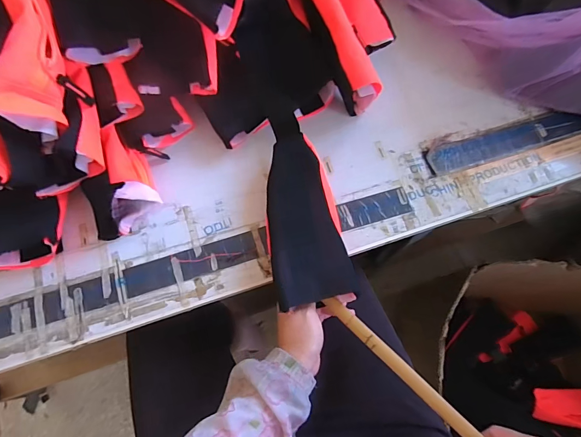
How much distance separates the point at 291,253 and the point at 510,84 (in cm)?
41.5

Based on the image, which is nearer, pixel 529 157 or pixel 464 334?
pixel 529 157

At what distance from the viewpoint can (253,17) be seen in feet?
1.563

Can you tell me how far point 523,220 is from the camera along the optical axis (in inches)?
43.46

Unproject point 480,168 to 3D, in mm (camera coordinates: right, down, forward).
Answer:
(277, -72, 517)

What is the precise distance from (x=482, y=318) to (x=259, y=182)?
0.877m

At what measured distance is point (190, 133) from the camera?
53.5 cm

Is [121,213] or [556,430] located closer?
[121,213]

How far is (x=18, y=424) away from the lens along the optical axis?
3.505ft

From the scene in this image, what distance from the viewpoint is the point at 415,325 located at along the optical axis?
1.108 metres

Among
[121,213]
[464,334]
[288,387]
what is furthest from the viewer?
[464,334]

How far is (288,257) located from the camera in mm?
450

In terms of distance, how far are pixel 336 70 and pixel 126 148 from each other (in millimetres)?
292

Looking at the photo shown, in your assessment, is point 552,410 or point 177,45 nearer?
point 177,45

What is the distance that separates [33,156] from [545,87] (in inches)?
26.99

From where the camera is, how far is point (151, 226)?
49.5cm

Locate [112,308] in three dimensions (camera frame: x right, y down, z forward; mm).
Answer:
(-222, 111, 461)

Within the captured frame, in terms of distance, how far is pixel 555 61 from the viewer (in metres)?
0.469

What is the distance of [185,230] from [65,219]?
154 millimetres

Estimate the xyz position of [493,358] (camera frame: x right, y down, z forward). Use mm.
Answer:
(590, 405, 1030)

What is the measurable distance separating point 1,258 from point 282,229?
337 millimetres

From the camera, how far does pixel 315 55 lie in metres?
0.475

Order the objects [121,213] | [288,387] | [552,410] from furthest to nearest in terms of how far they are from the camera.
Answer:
1. [552,410]
2. [121,213]
3. [288,387]
